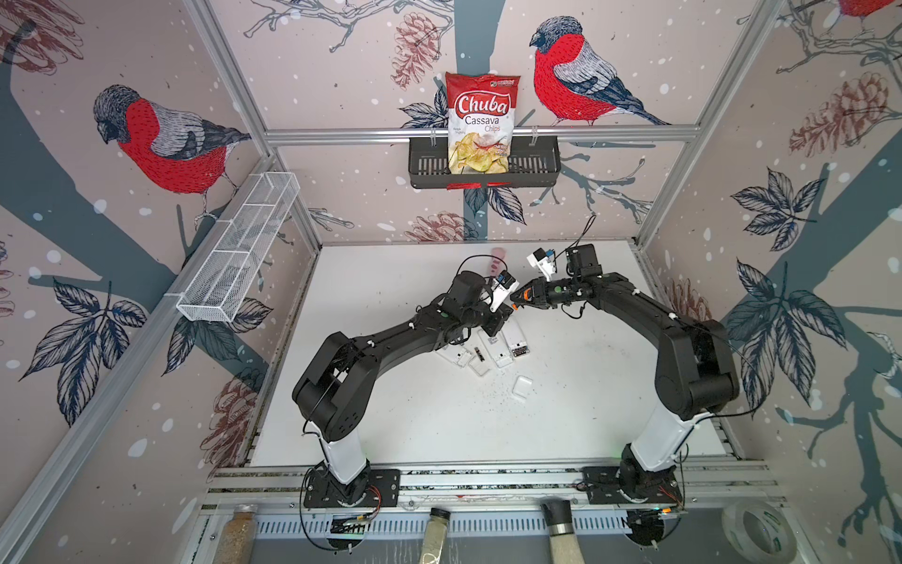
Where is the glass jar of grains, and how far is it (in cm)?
(238, 536), 65.8 cm
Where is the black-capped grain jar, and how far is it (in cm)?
(555, 510), 68.1 cm
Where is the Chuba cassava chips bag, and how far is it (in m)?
(481, 110), 0.841 m
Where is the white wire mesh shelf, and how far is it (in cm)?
(216, 287), 72.0 cm
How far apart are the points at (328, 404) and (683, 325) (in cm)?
53.4
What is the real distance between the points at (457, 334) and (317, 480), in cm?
45.7
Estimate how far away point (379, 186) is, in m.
1.104
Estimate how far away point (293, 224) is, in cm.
115.4
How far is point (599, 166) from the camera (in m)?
1.060
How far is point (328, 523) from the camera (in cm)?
71.1
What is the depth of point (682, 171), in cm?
103.4
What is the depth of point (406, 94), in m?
0.900
